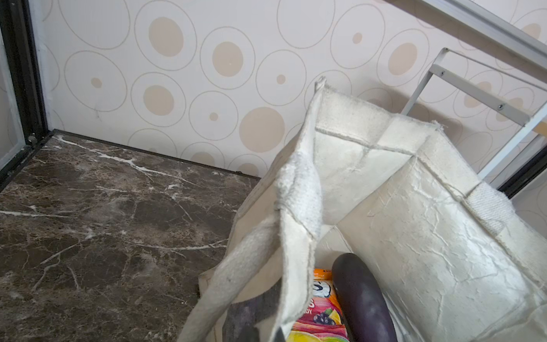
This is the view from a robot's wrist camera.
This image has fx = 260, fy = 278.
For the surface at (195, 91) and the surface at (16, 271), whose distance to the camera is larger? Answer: the surface at (195, 91)
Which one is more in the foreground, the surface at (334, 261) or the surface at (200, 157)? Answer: the surface at (334, 261)
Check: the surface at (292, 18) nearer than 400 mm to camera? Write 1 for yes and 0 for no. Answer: 0
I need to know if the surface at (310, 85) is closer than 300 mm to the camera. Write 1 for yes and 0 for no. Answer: 0
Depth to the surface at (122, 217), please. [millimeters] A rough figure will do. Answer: 395 mm
